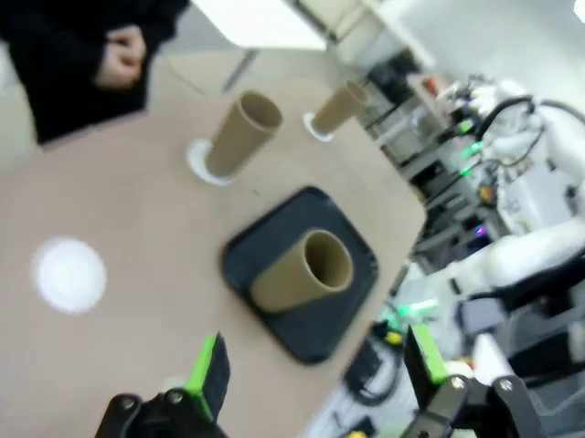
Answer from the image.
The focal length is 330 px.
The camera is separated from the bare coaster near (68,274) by 14.6 inches.
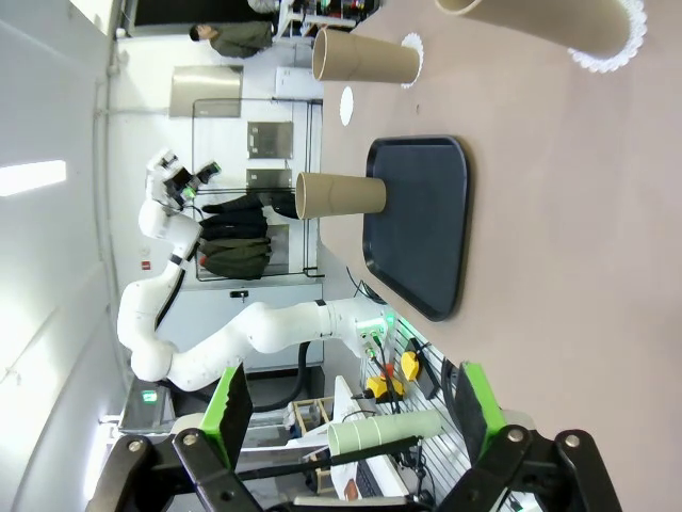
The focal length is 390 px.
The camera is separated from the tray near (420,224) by 23.4 inches.
